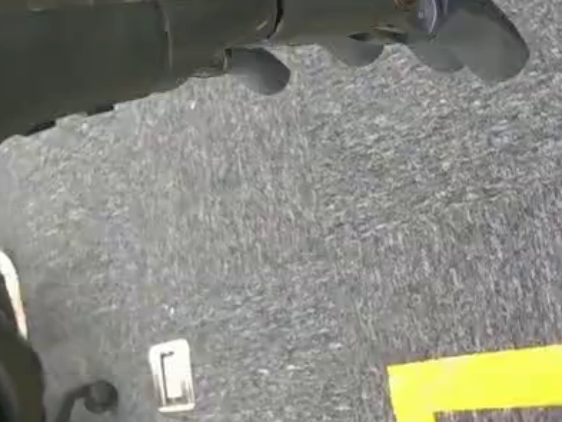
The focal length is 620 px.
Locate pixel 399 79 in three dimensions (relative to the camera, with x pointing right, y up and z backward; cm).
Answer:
(14.8, 16.2, -75.1)

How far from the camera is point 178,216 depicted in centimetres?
109.7

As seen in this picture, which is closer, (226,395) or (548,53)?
(548,53)

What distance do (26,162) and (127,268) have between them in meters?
0.52

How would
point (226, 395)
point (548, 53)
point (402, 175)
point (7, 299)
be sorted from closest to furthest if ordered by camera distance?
point (548, 53)
point (402, 175)
point (226, 395)
point (7, 299)

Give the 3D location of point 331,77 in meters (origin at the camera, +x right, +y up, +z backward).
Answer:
(0.071, 0.180, -0.839)

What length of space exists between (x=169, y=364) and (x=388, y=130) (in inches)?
23.91

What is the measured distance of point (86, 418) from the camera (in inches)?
52.46

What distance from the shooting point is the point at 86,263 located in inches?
52.78

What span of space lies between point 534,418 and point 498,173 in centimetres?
26.2

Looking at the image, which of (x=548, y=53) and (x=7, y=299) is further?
(x=7, y=299)

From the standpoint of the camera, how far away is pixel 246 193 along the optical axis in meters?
0.96

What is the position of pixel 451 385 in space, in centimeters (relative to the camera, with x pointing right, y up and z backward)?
(19.6, -20.1, -67.8)

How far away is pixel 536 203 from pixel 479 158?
87mm

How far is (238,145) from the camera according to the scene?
38.59 inches

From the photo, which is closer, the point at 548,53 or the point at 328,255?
the point at 548,53

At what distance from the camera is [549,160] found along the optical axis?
0.60 meters

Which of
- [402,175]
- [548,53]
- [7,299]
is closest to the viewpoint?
[548,53]

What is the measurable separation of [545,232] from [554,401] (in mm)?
173

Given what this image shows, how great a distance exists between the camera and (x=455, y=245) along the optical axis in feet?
2.23

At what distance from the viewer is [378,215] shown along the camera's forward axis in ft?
2.52

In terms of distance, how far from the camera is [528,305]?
609 millimetres

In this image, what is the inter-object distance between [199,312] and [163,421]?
233 mm
